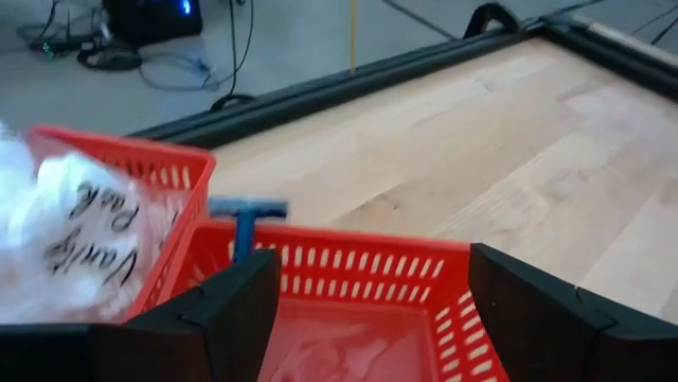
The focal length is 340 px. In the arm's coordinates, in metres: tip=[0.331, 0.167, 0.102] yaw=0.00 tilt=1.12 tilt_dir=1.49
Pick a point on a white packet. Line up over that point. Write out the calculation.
White packet: at (64, 233)
Spot straight below the gripper: (329, 364)
Gap right in the image ≈ -0.120 m
Gap up in the image ≈ 0.023 m
Image right, in the arm's axes = (cos(yaw), sin(yaw)) = (cos(0.00), sin(0.00)) = (1.000, 0.000)
Image up, in the arm's axes = (-sin(yaw), cos(yaw)) = (0.000, 1.000)
Move = gap right · image right + gap up · image up = -0.120 · (1.000, 0.000) + 0.023 · (0.000, 1.000) = (-0.120, 0.023) m
Target = tip + move = (0.331, 0.167) + (-0.120, 0.023) = (0.211, 0.190) m
Distance to move = √((-0.120)² + 0.023²) = 0.122 m
Already lined up (within 0.02 m)? 0.122 ≥ 0.02, so no
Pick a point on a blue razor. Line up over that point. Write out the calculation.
Blue razor: at (246, 216)
Spot straight below the gripper: (329, 364)
Gap right in the image ≈ -0.051 m
Gap up in the image ≈ 0.046 m
Image right, in the arm's axes = (cos(yaw), sin(yaw)) = (cos(0.00), sin(0.00)) = (1.000, 0.000)
Image up, in the arm's axes = (-sin(yaw), cos(yaw)) = (0.000, 1.000)
Move = gap right · image right + gap up · image up = -0.051 · (1.000, 0.000) + 0.046 · (0.000, 1.000) = (-0.051, 0.046) m
Target = tip + move = (0.331, 0.167) + (-0.051, 0.046) = (0.280, 0.213) m
Distance to move = √((-0.051)² + 0.046²) = 0.069 m
Already lined up (within 0.02 m)? 0.069 ≥ 0.02, so no
